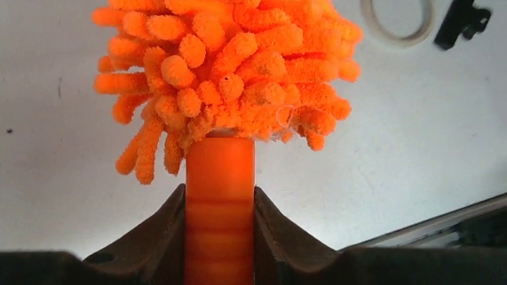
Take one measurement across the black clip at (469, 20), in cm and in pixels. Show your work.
True span ~ 4.7 cm
Edges: (448, 11), (485, 27)
Span in the image = sqrt((485 - 448)**2 + (27 - 11)**2) = 40 px
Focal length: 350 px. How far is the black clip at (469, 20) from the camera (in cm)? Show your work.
Distance from the camera = focal length * true span / span in the image = 350 * 4.7 / 40 = 41.1 cm
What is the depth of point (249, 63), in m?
0.106
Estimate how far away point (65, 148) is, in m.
0.307
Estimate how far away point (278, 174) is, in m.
0.353
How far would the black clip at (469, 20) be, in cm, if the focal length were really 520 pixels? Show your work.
Distance from the camera = focal length * true span / span in the image = 520 * 4.7 / 40 = 61.1 cm
